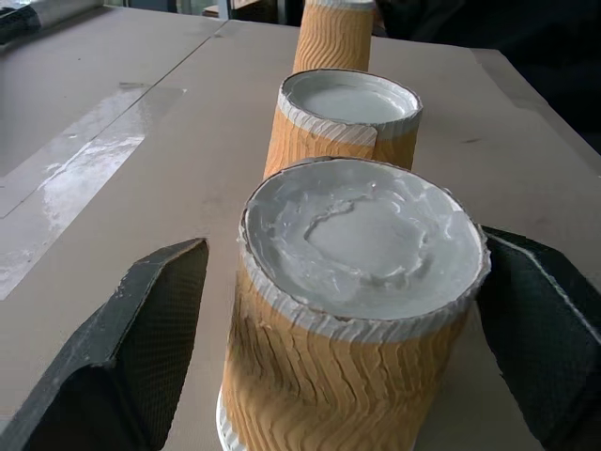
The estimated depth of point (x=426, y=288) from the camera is 7.2 cm.
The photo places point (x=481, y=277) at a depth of 7.2 cm.
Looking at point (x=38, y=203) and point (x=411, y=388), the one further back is point (x=38, y=203).
